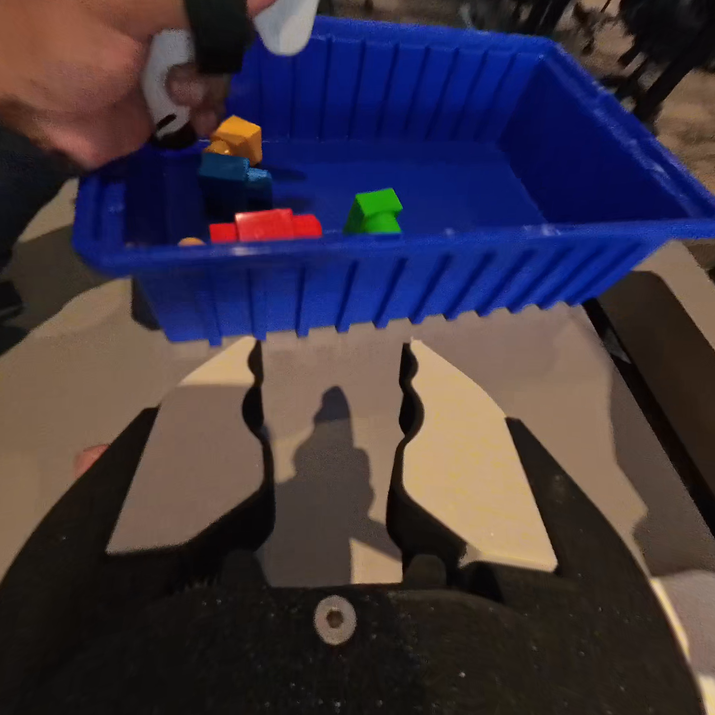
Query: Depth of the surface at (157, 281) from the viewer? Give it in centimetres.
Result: That's 19.0 centimetres.
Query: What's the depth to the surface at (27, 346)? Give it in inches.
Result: Looks like 8.9 inches.
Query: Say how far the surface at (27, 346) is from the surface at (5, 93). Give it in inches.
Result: It comes to 6.2 inches.
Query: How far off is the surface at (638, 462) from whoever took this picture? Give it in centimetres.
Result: The depth is 28.4 centimetres.
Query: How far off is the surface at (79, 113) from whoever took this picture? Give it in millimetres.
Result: That's 148 millimetres.
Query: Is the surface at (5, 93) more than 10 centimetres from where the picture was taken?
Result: Yes.
